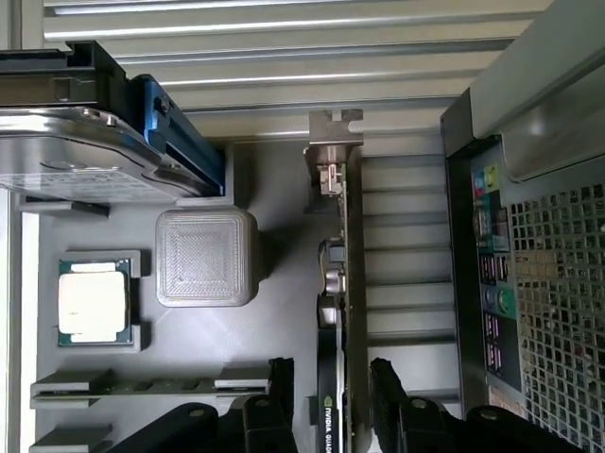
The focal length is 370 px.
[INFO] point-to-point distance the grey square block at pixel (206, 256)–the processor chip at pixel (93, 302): 16.6 cm
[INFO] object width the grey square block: 2.9 cm
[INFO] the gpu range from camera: 17.0 cm
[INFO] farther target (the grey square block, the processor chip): The processor chip
